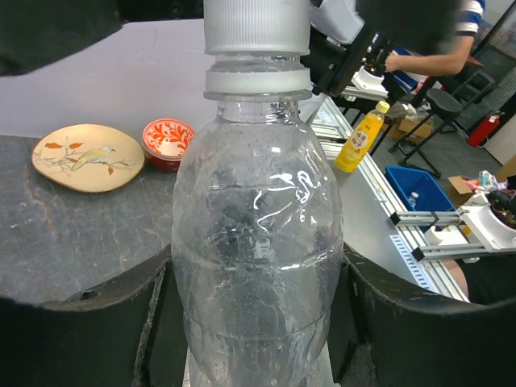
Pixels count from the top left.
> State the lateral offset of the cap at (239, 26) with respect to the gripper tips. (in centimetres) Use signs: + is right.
-0.4
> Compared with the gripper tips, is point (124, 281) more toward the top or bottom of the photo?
bottom
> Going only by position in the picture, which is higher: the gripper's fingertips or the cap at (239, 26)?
the cap at (239, 26)
